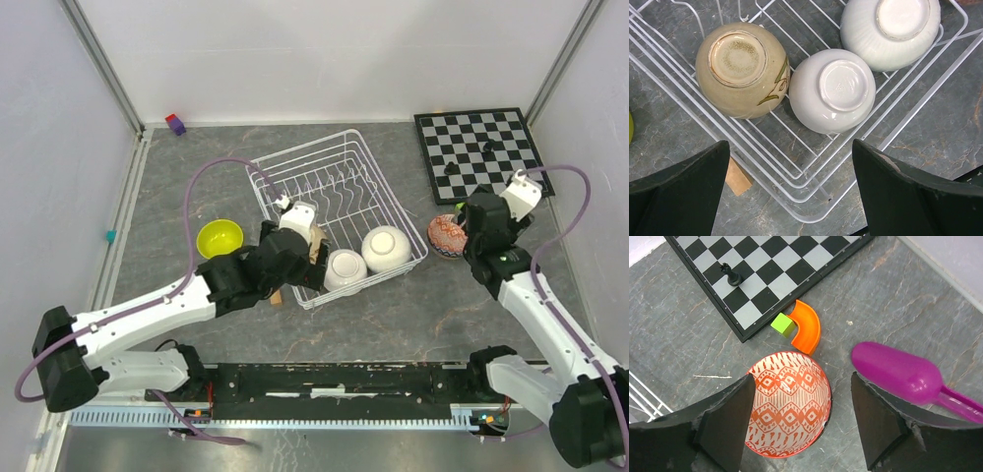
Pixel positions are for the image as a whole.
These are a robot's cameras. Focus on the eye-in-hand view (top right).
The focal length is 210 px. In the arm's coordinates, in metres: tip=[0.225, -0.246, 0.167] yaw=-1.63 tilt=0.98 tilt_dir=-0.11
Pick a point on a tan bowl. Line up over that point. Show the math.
Tan bowl: pixel (742, 68)
Going straight down, the gripper lands at: (783, 141)
Offset right in the image: about -0.044 m
Offset up in the image: about 0.076 m
Image right, in the arm's axes = (cos(yaw), sin(yaw)) = (cos(-1.63), sin(-1.63)) = (-0.059, -0.998)
Image up, in the arm's axes = (-sin(yaw), cos(yaw)) = (0.998, -0.059)
Move = offset right * image right + offset up * image up = -0.044 * (-0.059, -0.998) + 0.076 * (0.998, -0.059) = (0.078, 0.039) m
New position = tip + move = (0.225, -0.246) + (0.078, 0.039) = (0.303, -0.207) m
Length of the move = sqrt(0.078^2 + 0.039^2) = 0.087 m
Lined up to begin with (within 0.02 m)? 0.087 >= 0.02, so no
